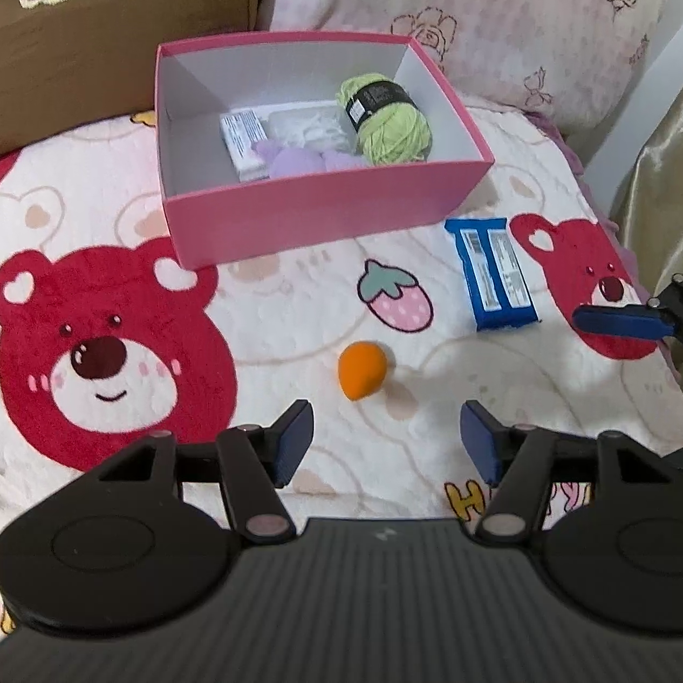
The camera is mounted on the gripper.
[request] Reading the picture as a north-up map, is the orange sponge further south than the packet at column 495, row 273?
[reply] yes
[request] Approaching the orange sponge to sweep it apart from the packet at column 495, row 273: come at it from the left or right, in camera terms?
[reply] right
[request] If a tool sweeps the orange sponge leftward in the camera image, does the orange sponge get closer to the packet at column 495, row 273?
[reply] no
